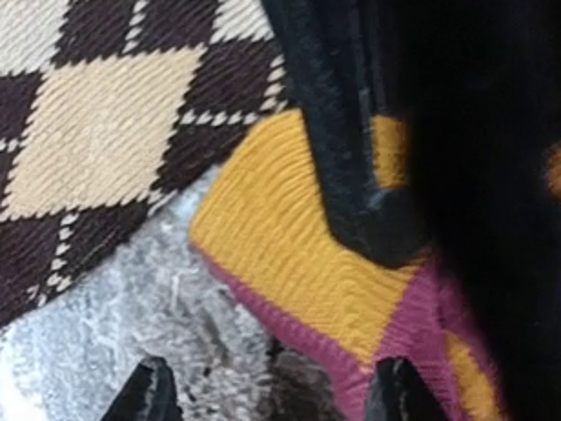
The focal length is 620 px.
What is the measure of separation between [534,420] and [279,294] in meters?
0.074

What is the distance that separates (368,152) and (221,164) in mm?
39

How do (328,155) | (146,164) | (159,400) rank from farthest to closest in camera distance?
(146,164) > (328,155) > (159,400)

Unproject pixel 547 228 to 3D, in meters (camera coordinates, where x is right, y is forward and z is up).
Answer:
(0.061, 0.135, -0.005)

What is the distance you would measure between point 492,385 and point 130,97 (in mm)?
102

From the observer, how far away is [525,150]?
8.3 cm

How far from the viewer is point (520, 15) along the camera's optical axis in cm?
6.6

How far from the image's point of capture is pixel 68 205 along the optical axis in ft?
0.410

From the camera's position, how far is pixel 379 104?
10.5 centimetres

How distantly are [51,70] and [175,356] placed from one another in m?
0.068

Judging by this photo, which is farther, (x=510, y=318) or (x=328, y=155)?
(x=510, y=318)

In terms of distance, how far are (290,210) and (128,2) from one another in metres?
0.057

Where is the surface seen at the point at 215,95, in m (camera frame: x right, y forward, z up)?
(-0.014, 0.130, 0.024)

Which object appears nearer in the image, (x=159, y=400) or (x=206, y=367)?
(x=159, y=400)

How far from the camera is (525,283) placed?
135 mm

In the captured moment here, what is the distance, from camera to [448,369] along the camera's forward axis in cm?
12.7

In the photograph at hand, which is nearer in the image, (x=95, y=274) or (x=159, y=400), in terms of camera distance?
(x=159, y=400)

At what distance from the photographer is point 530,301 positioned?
0.135 m

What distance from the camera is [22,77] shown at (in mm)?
124

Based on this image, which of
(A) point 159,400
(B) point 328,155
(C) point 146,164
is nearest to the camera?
(A) point 159,400

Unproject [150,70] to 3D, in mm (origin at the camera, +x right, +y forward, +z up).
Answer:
(-28, 128, 30)

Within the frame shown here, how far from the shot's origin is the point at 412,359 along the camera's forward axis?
0.396 feet

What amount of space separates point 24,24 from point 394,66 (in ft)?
0.265
